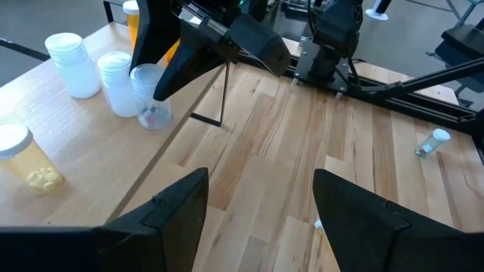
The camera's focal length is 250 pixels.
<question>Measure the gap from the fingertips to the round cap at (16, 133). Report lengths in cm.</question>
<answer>17.2 centimetres</answer>
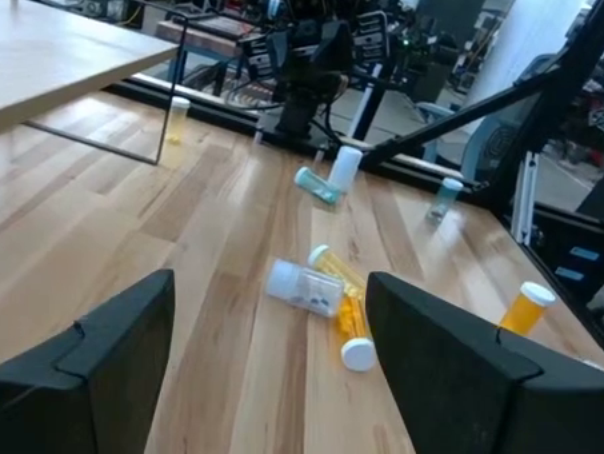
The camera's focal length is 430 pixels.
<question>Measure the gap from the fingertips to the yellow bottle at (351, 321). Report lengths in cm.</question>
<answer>26.9 centimetres</answer>
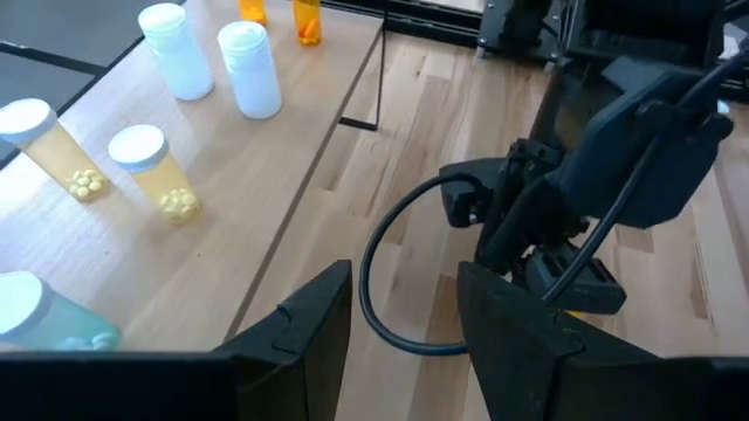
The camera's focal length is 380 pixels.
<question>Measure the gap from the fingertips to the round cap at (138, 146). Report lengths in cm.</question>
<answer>16.3 centimetres</answer>
